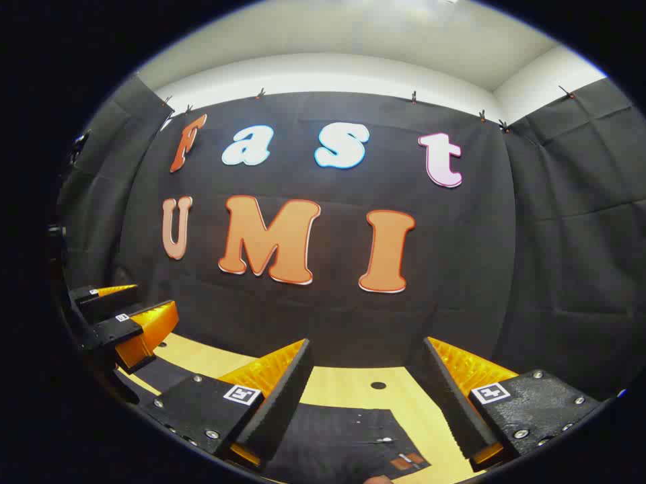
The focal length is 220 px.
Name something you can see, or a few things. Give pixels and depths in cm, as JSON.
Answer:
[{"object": "pale wooden worktop", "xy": [342, 386], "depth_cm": 53.8}]

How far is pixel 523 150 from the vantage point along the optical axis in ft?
1.783

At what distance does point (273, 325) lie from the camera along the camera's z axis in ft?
2.244

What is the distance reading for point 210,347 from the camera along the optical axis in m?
0.702

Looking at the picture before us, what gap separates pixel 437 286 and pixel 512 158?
751mm

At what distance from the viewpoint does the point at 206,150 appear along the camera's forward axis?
0.722 meters

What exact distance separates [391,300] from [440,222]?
34.9 cm

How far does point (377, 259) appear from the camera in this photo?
2.176 feet

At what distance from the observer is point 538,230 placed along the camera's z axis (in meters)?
0.492

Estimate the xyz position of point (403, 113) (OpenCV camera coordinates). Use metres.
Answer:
(0.291, -0.597, 0.681)

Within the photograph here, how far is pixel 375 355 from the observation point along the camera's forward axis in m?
0.667

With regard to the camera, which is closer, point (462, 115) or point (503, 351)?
point (503, 351)

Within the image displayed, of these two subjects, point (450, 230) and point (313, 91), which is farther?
point (313, 91)

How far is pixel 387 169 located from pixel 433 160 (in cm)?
18.2

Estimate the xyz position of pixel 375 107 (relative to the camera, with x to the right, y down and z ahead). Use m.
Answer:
(0.178, -0.617, 0.689)

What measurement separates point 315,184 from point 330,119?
1.031 ft

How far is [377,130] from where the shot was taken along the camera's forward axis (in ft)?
2.239
